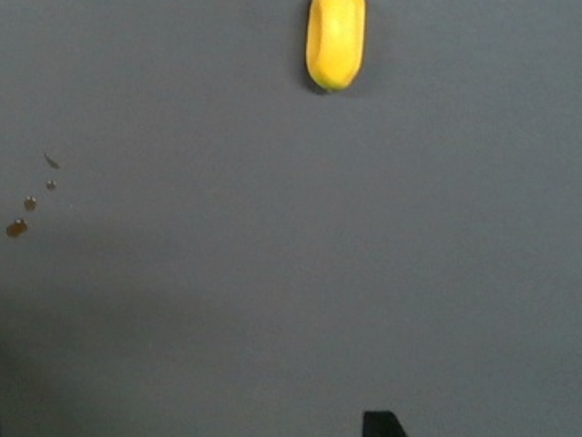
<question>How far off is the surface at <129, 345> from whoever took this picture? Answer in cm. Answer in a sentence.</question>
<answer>The distance between the lens and the surface at <129, 345> is 58.4 cm.</answer>
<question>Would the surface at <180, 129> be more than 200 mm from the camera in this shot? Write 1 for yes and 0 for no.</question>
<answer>1</answer>
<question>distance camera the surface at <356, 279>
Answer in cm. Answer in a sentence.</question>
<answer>The surface at <356, 279> is at a depth of 58.4 cm.</answer>
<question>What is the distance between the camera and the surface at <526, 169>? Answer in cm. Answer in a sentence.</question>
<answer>The distance between the lens and the surface at <526, 169> is 56.8 cm.</answer>
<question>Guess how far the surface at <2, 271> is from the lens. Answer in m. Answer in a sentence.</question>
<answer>From the lens, the surface at <2, 271> is about 0.553 m away.</answer>
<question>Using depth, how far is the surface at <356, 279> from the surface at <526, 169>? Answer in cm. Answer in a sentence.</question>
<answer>The surface at <526, 169> lies at a distance from the surface at <356, 279> of about 17.8 cm.</answer>
